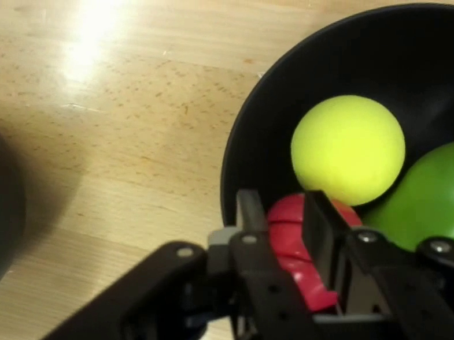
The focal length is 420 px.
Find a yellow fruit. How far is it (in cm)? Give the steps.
Pixel: (349, 134)
Opposite edges: (296, 128), (401, 167)
Apparent size = √((401 - 296)² + (167 - 128)²) = 112 px
Real size ≈ 5.9 cm
Distance = focal length × real size / apparent size = 420 × 5.9 / 112 = 22.1 cm
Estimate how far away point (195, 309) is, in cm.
12.0
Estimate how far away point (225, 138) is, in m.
0.287
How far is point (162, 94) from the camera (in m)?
0.295
